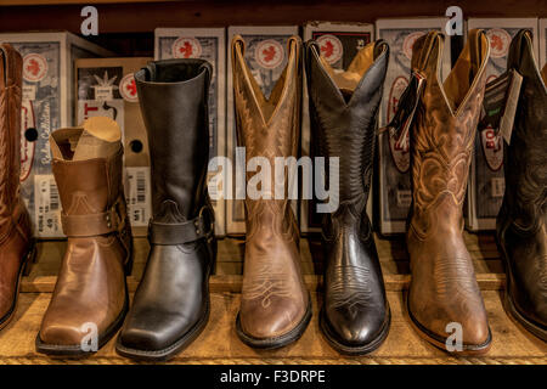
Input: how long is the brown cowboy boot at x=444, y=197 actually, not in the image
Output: approx. 14.2 inches
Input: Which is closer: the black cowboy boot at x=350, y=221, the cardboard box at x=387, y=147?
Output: the black cowboy boot
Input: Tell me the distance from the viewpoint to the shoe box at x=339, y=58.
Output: approx. 32.1 inches
